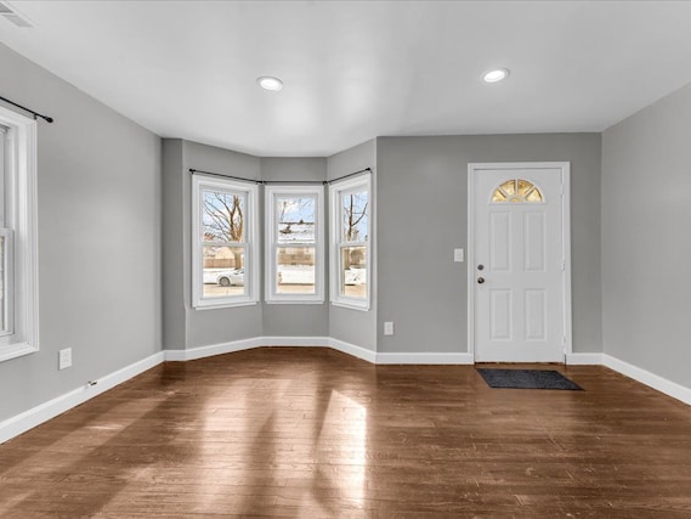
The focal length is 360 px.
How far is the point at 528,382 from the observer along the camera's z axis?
3153 millimetres

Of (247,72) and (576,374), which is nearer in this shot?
(247,72)

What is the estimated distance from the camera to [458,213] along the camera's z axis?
3.75 m

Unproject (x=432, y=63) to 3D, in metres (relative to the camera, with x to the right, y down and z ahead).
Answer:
(0.59, -1.31, 2.38)

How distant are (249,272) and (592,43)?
3.92 m

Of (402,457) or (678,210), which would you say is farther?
(678,210)

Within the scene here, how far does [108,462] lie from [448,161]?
12.0 ft

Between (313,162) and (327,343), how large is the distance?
2291 millimetres

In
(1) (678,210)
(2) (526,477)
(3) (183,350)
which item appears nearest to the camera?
(2) (526,477)

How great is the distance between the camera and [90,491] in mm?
1774

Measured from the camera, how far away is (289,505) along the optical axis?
164 cm

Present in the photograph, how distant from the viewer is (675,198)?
9.06 feet

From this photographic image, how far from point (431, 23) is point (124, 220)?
3.08 metres

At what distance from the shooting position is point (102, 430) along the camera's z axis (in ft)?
7.88

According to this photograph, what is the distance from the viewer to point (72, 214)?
2.84 meters

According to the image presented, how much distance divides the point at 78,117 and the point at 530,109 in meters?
3.71

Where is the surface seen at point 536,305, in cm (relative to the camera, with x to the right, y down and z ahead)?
(202, 49, 371)

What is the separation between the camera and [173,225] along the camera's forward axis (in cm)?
403

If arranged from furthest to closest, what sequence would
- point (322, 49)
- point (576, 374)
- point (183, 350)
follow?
1. point (183, 350)
2. point (576, 374)
3. point (322, 49)

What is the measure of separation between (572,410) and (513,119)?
2539 mm

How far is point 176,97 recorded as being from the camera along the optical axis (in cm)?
297

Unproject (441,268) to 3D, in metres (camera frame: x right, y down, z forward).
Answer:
(1.02, 0.09, 3.77)
